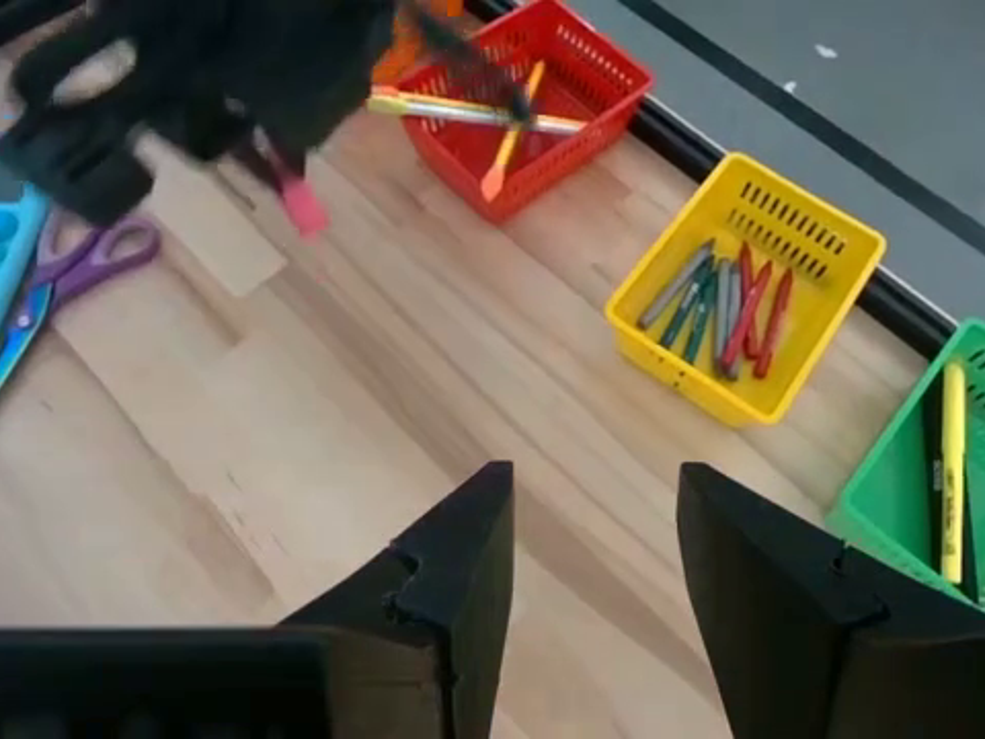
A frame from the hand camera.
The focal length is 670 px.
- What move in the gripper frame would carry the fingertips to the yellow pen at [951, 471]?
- 22.4 cm to the right, then 13.0 cm down, then 23.8 cm forward
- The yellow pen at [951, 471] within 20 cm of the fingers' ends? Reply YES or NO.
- NO
